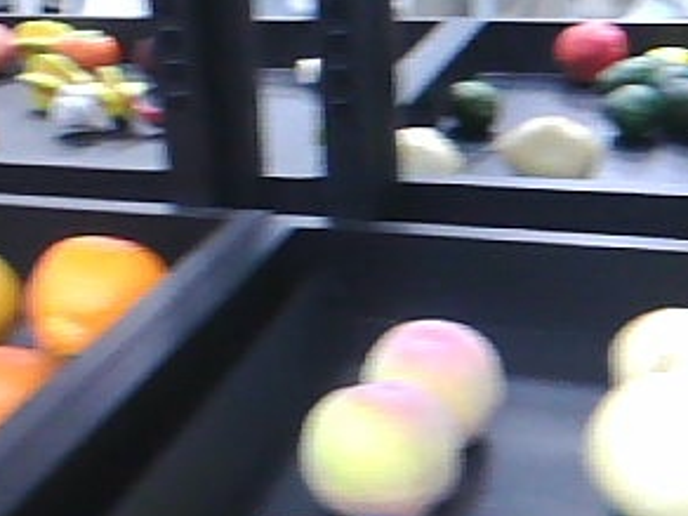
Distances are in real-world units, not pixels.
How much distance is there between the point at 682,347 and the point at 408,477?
0.183 meters

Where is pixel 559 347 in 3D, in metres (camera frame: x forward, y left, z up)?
(0.820, -0.151, -0.064)

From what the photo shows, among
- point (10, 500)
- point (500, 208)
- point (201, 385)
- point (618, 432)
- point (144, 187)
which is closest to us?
point (10, 500)

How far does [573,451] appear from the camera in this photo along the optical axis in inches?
27.10

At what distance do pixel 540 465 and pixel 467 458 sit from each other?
0.139 ft

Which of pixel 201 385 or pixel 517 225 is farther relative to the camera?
pixel 517 225

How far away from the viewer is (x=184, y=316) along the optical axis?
723 millimetres

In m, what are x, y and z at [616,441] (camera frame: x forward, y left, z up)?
(0.589, -0.137, -0.093)

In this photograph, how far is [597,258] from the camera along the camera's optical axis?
0.817 meters

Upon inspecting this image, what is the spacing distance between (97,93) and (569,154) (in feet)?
2.025

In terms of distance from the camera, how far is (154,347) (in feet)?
2.225

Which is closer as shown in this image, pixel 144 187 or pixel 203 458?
pixel 203 458

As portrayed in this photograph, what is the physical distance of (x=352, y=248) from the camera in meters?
0.866

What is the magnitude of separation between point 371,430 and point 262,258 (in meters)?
0.252

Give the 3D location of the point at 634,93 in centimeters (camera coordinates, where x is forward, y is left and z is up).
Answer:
(128.9, -31.6, 17.9)

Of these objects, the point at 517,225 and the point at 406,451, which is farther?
the point at 517,225

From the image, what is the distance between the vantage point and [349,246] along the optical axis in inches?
34.11

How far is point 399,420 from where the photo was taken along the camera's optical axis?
1.973 feet

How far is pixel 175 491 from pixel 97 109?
85.4cm

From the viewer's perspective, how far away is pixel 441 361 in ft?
2.201

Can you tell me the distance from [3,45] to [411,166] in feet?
3.027

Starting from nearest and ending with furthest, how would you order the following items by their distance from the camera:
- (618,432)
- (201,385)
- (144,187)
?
(618,432), (201,385), (144,187)

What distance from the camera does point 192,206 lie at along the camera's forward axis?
37.05 inches
